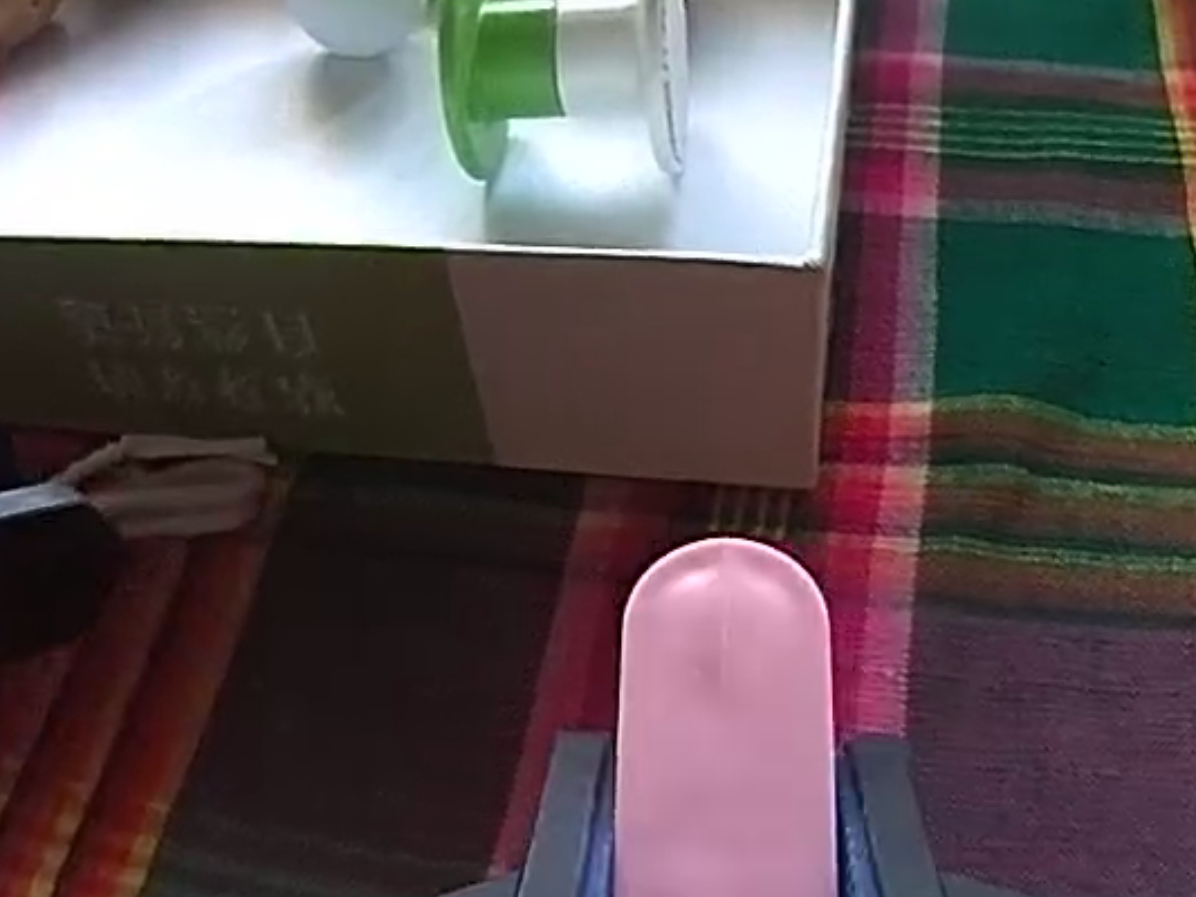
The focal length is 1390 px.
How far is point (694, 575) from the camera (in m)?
0.117
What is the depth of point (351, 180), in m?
0.199
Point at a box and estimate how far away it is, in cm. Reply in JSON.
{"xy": [501, 337], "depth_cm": 14.5}
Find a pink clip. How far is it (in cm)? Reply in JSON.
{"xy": [725, 884], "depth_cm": 10.2}
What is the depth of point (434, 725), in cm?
14.3
